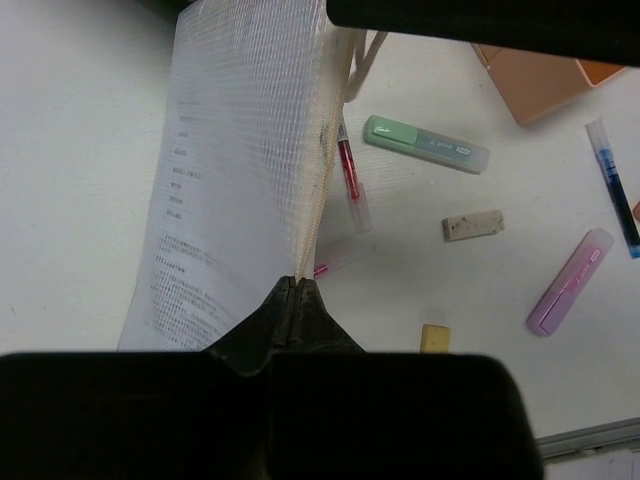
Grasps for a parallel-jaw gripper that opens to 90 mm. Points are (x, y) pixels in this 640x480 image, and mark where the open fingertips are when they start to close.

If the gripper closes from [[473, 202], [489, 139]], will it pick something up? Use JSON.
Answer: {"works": false, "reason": "slips"}

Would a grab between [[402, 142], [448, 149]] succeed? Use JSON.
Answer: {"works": false, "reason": "too_narrow"}

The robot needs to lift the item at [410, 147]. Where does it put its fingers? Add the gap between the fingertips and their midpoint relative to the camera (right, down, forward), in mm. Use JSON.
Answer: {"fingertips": [[420, 168], [430, 123]], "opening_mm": 44, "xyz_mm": [105, -91, 363]}

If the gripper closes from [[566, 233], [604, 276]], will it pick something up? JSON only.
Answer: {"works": true}

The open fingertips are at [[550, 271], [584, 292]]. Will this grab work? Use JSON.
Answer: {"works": true}

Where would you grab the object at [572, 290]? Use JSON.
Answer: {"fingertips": [[550, 267], [583, 295]]}

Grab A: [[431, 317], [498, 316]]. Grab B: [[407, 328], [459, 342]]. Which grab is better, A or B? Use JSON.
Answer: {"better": "B", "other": "slips"}

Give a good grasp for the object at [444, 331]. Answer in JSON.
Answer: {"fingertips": [[433, 313], [433, 355]]}

